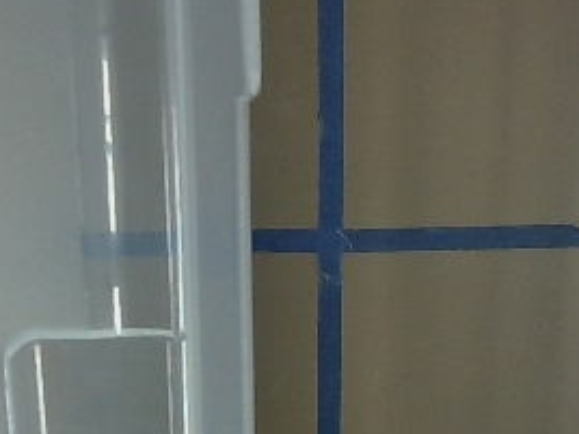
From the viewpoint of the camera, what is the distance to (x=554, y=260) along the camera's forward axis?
416 millimetres

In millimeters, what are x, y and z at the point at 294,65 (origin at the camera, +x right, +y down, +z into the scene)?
(2, -58, 392)

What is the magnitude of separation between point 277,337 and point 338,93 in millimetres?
104

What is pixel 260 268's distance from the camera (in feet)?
1.343

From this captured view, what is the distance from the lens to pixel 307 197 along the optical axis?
0.404 m

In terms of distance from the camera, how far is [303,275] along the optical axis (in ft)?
1.347

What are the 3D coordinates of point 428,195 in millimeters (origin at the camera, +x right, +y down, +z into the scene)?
(57, -9, 407)

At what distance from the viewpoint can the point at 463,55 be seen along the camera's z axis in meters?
0.395

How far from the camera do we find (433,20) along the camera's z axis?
1.282 ft

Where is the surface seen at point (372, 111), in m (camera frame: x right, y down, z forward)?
(0.033, -0.042, 0.397)

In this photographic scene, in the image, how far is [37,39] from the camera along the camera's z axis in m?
0.384

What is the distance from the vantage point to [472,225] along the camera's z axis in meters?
0.410

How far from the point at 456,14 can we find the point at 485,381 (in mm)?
155

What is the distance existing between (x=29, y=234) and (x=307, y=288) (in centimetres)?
11.3

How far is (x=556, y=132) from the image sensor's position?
0.404 m

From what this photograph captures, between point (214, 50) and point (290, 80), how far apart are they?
5.09 inches
